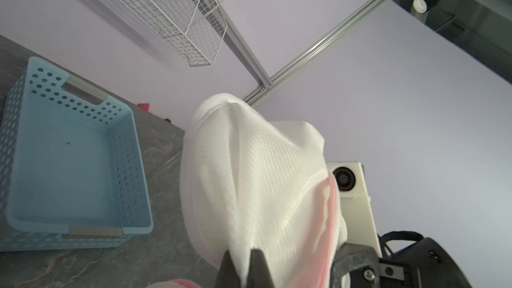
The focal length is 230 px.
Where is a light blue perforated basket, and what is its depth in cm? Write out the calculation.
Position in the image: (66, 191)
Endpoints: (59, 68), (65, 248)
Size in the image = sqrt((65 - 59)^2 + (248 - 68)^2) = 180 px
Real size ≈ 29.5 cm
Distance from the camera = focal length * real size / size in the image = 230 * 29.5 / 180 = 37.7 cm
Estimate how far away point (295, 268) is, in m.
0.101
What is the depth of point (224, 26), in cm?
66.6
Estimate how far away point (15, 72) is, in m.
0.454
